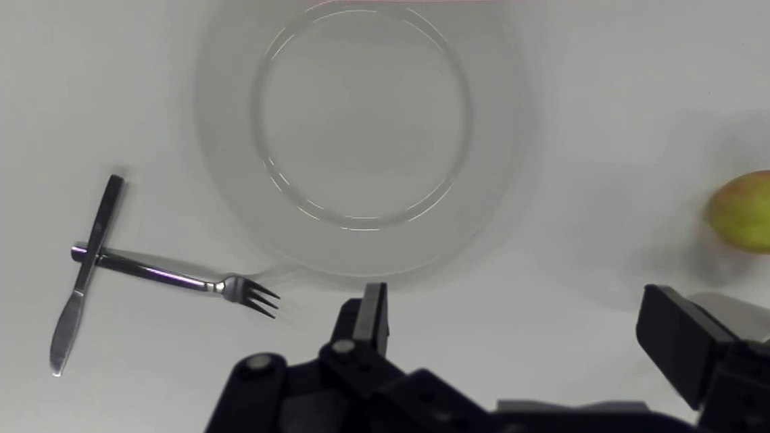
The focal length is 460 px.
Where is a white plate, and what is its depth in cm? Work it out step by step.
Location: (365, 250)
Edges: (199, 140), (526, 140)
Apparent span = 526 − 199 = 327 px
Actual span ≈ 25.9 cm
Distance from the camera = focal length × actual span ÷ apparent span = 460 × 25.9 ÷ 327 = 36.4 cm
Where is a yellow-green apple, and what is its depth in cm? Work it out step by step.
Location: (764, 210)
Edges: (763, 170), (763, 254)
Apparent span = 254 − 170 = 84 px
Actual span ≈ 6.6 cm
Distance from the camera = focal length × actual span ÷ apparent span = 460 × 6.6 ÷ 84 = 36.1 cm
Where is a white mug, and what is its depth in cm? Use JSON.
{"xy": [734, 314], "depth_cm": 38.1}
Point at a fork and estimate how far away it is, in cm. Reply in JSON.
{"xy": [159, 273], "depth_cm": 40.5}
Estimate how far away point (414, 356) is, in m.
0.434
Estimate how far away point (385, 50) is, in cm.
36.6
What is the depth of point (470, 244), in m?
0.411
